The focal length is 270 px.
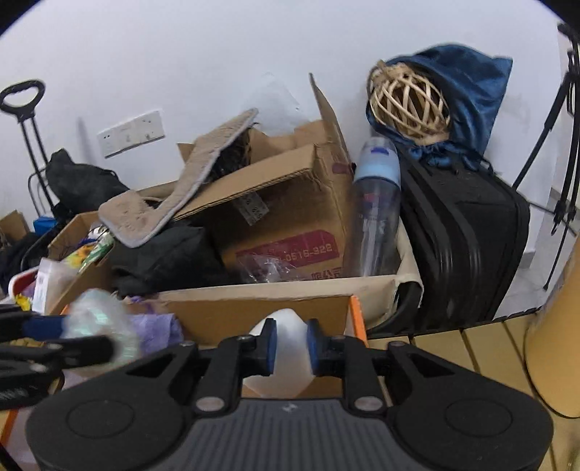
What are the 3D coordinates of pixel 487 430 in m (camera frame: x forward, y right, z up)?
(0.038, 0.042, -0.036)

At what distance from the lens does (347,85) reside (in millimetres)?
562

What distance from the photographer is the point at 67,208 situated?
532mm

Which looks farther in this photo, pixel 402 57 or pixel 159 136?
pixel 159 136

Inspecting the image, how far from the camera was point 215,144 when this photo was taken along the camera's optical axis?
396 millimetres

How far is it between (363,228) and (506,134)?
27.97 inches

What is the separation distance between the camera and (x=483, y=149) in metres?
0.436

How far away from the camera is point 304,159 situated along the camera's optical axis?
284 millimetres

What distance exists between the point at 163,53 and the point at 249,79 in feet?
0.880

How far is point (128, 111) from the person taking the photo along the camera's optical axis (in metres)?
0.599

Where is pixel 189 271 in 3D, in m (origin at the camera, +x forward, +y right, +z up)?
(0.277, -0.110, -0.011)

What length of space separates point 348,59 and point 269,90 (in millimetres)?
216

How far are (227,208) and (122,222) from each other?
171mm

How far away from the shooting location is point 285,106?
556mm

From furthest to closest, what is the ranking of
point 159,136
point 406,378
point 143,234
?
1. point 159,136
2. point 143,234
3. point 406,378

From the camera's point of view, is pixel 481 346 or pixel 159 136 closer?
pixel 481 346

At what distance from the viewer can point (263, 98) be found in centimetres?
55.9

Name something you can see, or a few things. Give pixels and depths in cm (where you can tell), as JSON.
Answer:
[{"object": "clear bottle", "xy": [376, 217]}, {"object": "beige mat", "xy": [177, 192], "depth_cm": 35.5}, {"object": "big open cardboard box", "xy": [290, 286], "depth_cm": 26.0}, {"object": "smaller carton", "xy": [290, 202], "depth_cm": 36.4}, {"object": "black suitcase", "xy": [463, 239], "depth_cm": 21.9}, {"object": "rattan ball", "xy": [409, 104], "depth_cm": 45.1}]
